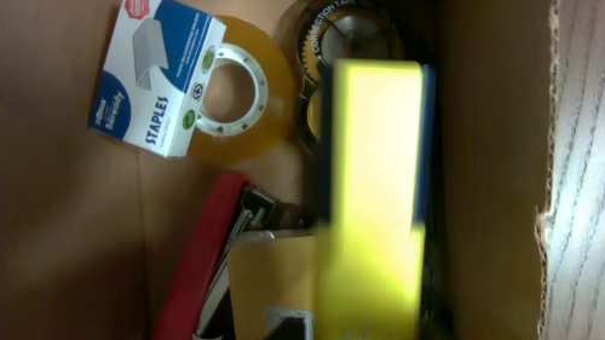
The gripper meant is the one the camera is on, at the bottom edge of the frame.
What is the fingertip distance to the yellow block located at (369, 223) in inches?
1.4
